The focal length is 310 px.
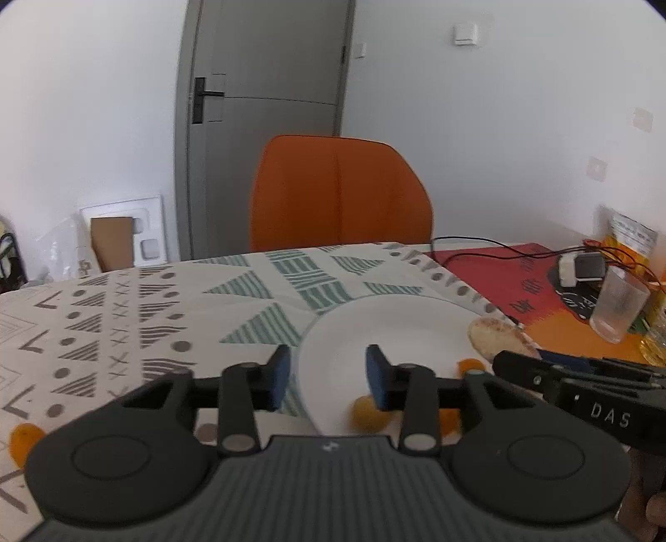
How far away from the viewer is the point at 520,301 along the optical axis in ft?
1.349

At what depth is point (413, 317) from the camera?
0.292 metres

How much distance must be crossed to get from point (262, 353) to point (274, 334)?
29 millimetres

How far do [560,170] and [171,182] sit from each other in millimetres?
1581

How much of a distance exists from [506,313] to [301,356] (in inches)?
12.11

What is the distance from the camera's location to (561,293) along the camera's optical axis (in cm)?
45.3

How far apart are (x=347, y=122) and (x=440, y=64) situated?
2.296 ft

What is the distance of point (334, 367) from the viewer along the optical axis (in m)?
0.233

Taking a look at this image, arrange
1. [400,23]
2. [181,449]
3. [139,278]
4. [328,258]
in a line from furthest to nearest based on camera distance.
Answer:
[400,23] → [328,258] → [139,278] → [181,449]

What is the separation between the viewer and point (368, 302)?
288 mm

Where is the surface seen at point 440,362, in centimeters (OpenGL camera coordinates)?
(10.1, -7.6, -26.4)

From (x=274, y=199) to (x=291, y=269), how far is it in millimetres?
262

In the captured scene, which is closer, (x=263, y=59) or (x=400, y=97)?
(x=400, y=97)

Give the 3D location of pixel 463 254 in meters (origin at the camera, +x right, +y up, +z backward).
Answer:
(0.246, 0.046, -0.536)

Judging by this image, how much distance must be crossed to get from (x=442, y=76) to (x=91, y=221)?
1.674 metres

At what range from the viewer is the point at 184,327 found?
10.82 inches

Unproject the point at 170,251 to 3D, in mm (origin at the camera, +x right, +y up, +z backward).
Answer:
(-848, 145, -1479)

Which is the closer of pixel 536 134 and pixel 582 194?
pixel 582 194

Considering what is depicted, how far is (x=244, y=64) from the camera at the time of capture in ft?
3.951

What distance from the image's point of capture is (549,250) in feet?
2.152

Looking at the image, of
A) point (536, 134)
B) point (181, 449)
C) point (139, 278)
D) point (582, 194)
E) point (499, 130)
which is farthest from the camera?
point (499, 130)

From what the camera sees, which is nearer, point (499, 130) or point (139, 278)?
point (139, 278)

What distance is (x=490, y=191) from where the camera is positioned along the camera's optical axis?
85.4 cm
